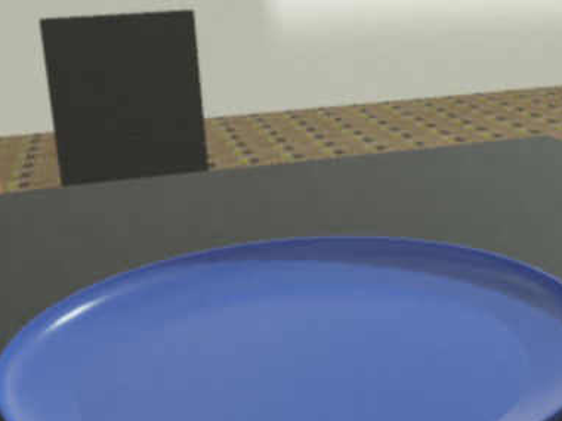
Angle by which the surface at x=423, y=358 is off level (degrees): 0°
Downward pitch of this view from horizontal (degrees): 16°
